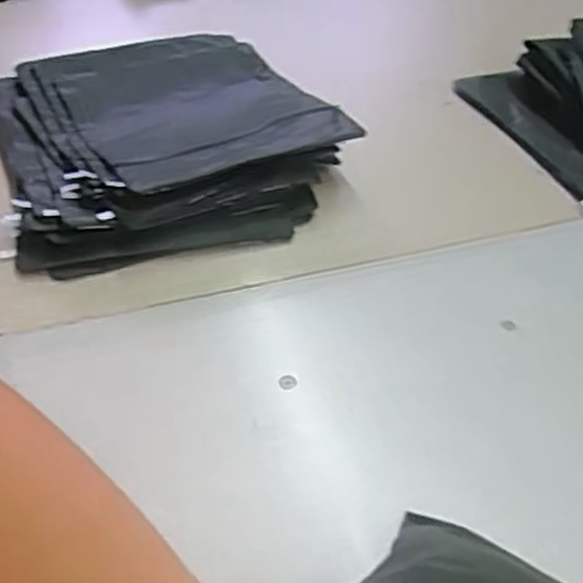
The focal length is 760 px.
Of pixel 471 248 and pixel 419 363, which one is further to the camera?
pixel 471 248

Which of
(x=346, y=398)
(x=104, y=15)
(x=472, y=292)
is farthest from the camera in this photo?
(x=104, y=15)

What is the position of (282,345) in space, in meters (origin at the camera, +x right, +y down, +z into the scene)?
(-0.008, 0.046, 0.663)

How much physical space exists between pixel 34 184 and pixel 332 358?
36.1cm

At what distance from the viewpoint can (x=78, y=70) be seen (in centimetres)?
92.2

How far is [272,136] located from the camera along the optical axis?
0.813 metres

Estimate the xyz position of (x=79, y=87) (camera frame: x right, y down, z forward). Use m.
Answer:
(-0.250, -0.241, 0.895)

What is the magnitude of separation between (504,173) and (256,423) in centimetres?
45.8

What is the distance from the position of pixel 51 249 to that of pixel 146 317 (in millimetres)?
119

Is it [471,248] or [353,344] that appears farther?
[471,248]

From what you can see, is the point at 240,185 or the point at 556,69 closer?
the point at 240,185

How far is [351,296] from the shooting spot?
71.7 cm

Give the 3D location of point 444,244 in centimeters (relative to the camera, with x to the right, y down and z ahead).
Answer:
(16.0, -4.9, 79.4)

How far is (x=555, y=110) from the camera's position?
38.06 inches

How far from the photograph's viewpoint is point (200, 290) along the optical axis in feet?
2.344

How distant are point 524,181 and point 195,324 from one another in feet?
1.439

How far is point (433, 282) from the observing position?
739 millimetres

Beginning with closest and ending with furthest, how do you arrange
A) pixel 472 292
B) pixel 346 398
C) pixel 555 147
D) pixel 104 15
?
1. pixel 346 398
2. pixel 472 292
3. pixel 555 147
4. pixel 104 15

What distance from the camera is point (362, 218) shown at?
0.812m

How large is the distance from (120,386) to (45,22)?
733 mm

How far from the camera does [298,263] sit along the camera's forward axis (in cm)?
76.1

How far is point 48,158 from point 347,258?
0.340 meters

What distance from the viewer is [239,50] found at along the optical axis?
100.4cm
